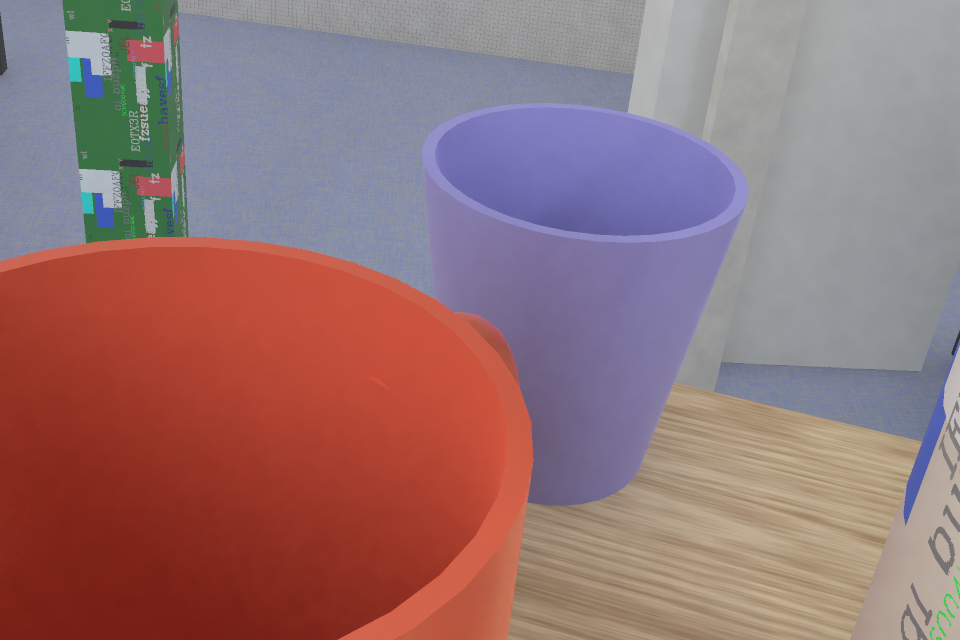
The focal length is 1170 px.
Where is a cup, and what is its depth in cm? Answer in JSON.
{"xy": [577, 289], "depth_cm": 24.4}
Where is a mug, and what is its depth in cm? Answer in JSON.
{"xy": [251, 449], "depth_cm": 19.0}
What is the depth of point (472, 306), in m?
0.259
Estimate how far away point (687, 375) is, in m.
1.886
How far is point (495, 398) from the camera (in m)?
0.147
